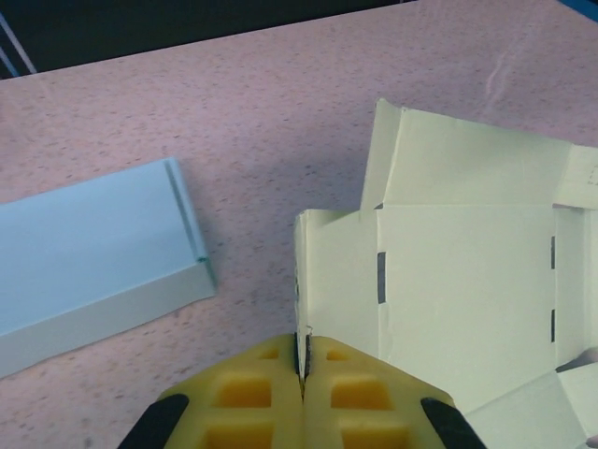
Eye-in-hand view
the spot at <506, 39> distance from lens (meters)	0.48
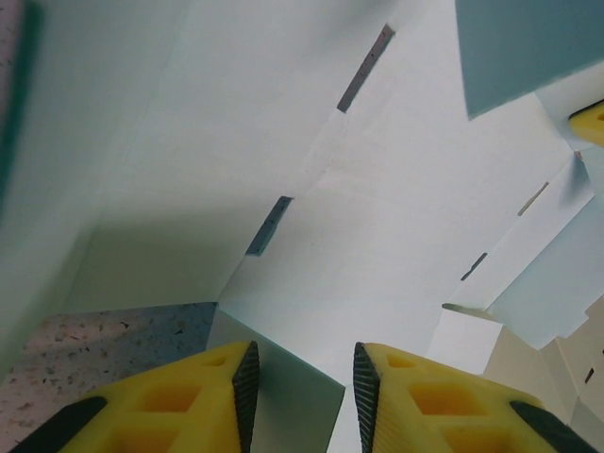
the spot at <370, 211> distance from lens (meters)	0.13
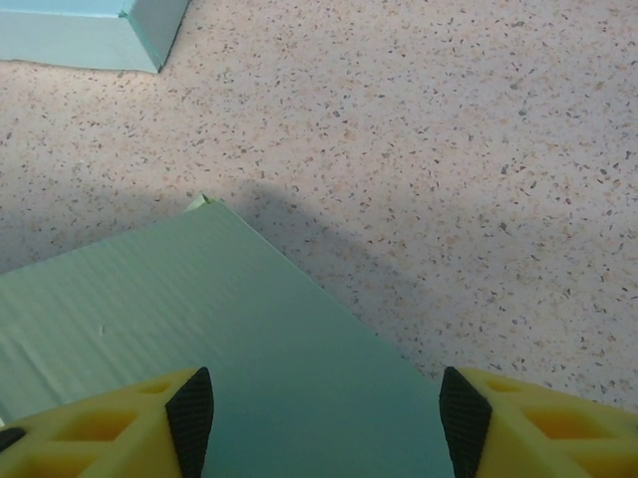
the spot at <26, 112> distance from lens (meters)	0.27
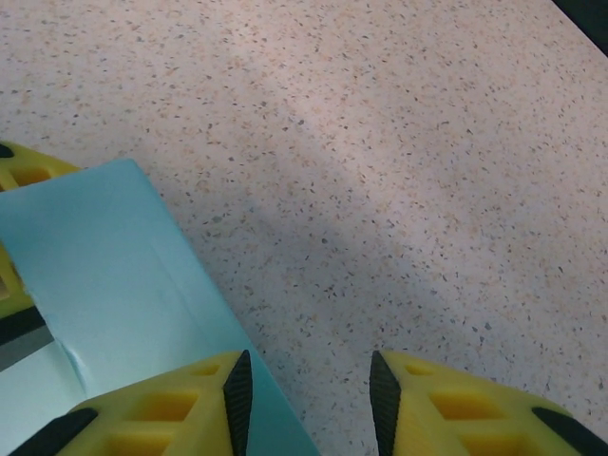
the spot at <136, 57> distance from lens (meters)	0.23
